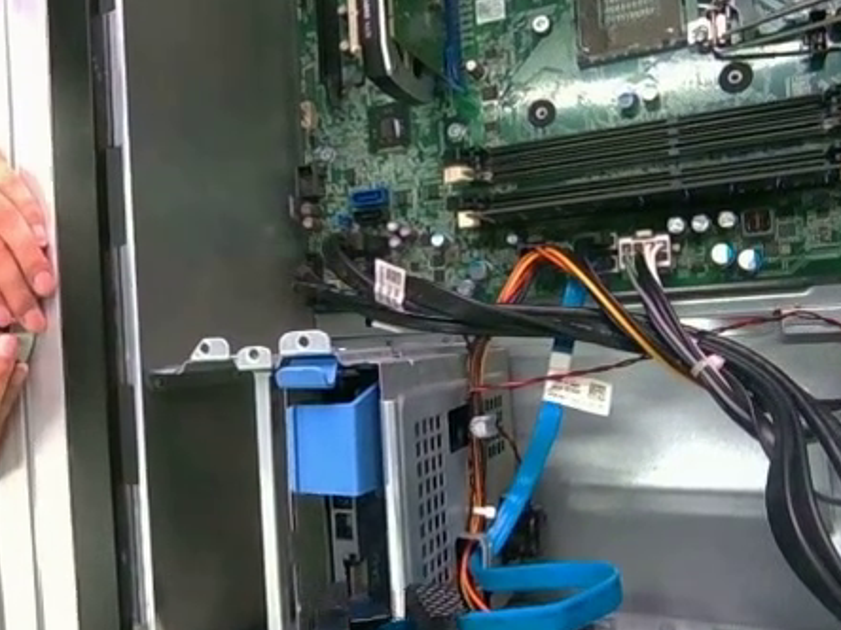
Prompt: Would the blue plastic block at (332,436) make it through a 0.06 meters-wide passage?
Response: Yep

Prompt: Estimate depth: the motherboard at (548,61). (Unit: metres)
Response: About 0.327 meters

